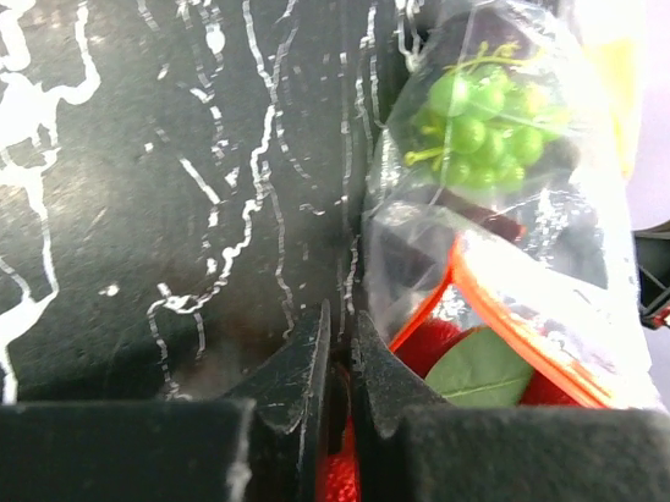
the point at (441, 125) vs the point at (207, 142), which is further away Answer: the point at (441, 125)
I'd like the distance from the camera to the point at (550, 378). (in millimeters) Answer: 139 mm
Distance of the point at (298, 305) from the lens (millimeters)? Answer: 179 mm
Looking at this photo, what's the depth of the point at (483, 360) (millimeters)? Answer: 155 mm
